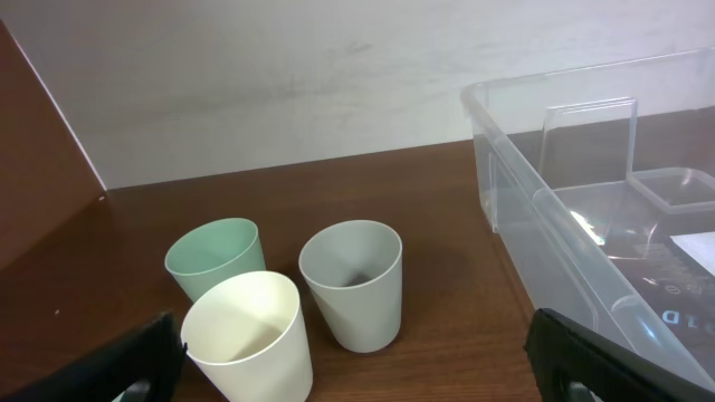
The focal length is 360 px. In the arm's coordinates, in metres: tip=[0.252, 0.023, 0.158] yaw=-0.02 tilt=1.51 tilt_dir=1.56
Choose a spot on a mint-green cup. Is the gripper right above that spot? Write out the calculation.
Mint-green cup: at (217, 252)
Where the gripper would land: below the picture
Gap right in the picture ≈ -0.154 m
Gap up in the picture ≈ 0.208 m
Picture right, in the arm's axes = (cos(yaw), sin(yaw)) = (cos(-0.02), sin(-0.02)) = (1.000, -0.020)
Picture up, in the arm's axes = (-sin(yaw), cos(yaw)) = (0.020, 1.000)
Move = gap right × picture right + gap up × picture up = -0.154 × (1.000, -0.020) + 0.208 × (0.020, 1.000) = (-0.150, 0.211) m
Goal = tip + move = (0.252, 0.023) + (-0.150, 0.211) = (0.102, 0.234) m
Distance to move = √((-0.150)² + 0.211²) = 0.259 m
Lined up (within 0.02 m)? 0.259 ≥ 0.02, so no
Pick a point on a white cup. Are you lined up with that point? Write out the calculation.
White cup: at (351, 255)
Where the gripper would land: below the picture
Gap right in the picture ≈ -0.024 m
Gap up in the picture ≈ 0.180 m
Picture right, in the arm's axes = (cos(yaw), sin(yaw)) = (cos(-0.02), sin(-0.02)) = (1.000, -0.020)
Picture up, in the arm's axes = (-sin(yaw), cos(yaw)) = (0.020, 1.000)
Move = gap right × picture right + gap up × picture up = -0.024 × (1.000, -0.020) + 0.180 × (0.020, 1.000) = (-0.020, 0.180) m
Goal = tip + move = (0.252, 0.023) + (-0.020, 0.180) = (0.232, 0.203) m
Distance to move = √((-0.020)² + 0.180²) = 0.181 m
Lined up (within 0.02 m)? 0.181 ≥ 0.02, so no
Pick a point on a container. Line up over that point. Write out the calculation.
Container: at (594, 134)
Where the gripper would land: below the picture
Gap right in the picture ≈ 0.248 m
Gap up in the picture ≈ 0.314 m
Picture right, in the arm's axes = (cos(yaw), sin(yaw)) = (cos(-0.02), sin(-0.02)) = (1.000, -0.020)
Picture up, in the arm's axes = (-sin(yaw), cos(yaw)) = (0.020, 1.000)
Move = gap right × picture right + gap up × picture up = 0.248 × (1.000, -0.020) + 0.314 × (0.020, 1.000) = (0.254, 0.309) m
Goal = tip + move = (0.252, 0.023) + (0.254, 0.309) = (0.506, 0.332) m
Distance to move = √(0.254² + 0.309²) = 0.400 m
Lined up before the move (within 0.02 m)? 0.400 ≥ 0.02, so no
